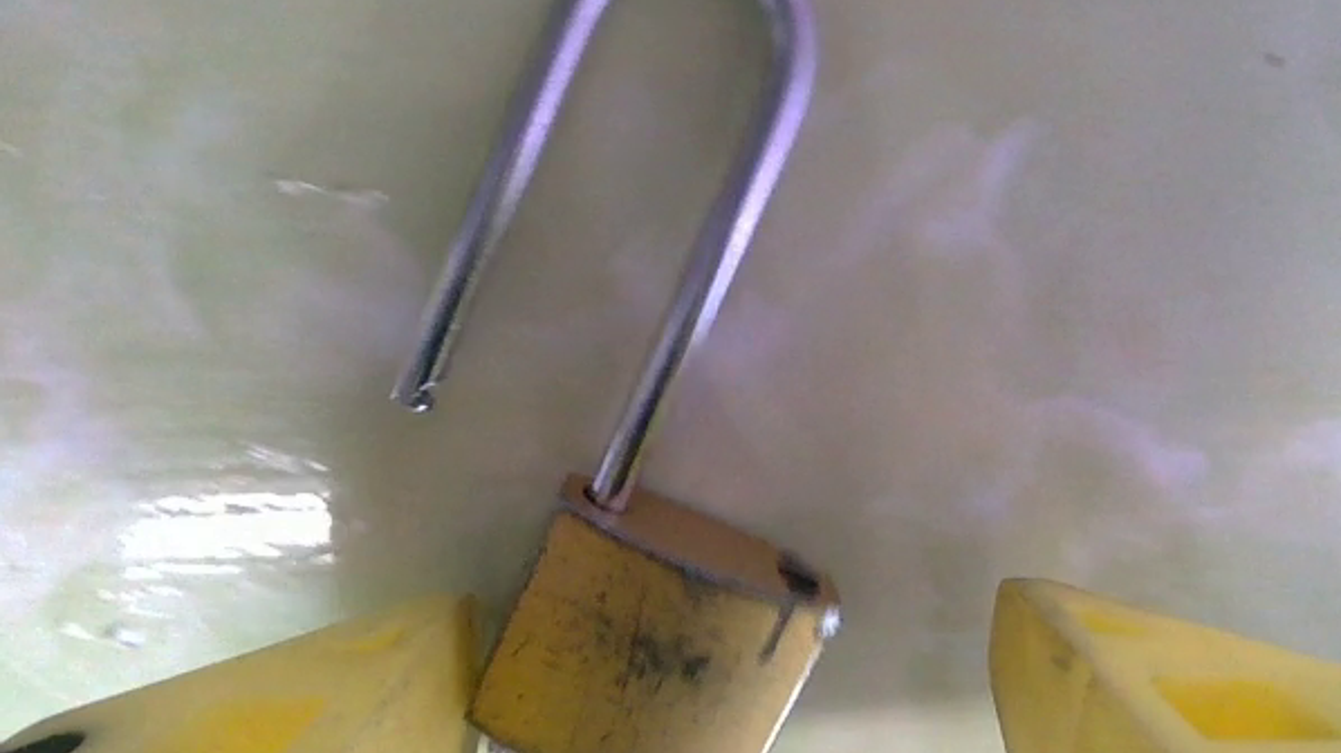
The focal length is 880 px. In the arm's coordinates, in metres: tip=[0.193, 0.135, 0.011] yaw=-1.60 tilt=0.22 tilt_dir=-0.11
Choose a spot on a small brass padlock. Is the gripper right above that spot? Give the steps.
Small brass padlock: pixel (651, 668)
Where the gripper would land: (740, 630)
Error right in the picture ≈ -0.008 m
Error up in the picture ≈ 0.002 m
Picture right, in the arm's axes = (cos(yaw), sin(yaw)) = (cos(-1.60), sin(-1.60)) = (-0.029, -1.000)
Picture up, in the arm's axes = (-sin(yaw), cos(yaw)) = (1.000, -0.029)
Move = error right × picture right + error up × picture up = -0.008 × (-0.029, -1.000) + 0.002 × (1.000, -0.029) = (0.002, 0.008) m
Goal = tip + move = (0.193, 0.135) + (0.002, 0.008) = (0.195, 0.143) m
Length of the move = √(0.002² + 0.008²) = 0.008 m
Lined up (within 0.02 m)? 0.008 < 0.02, so yes
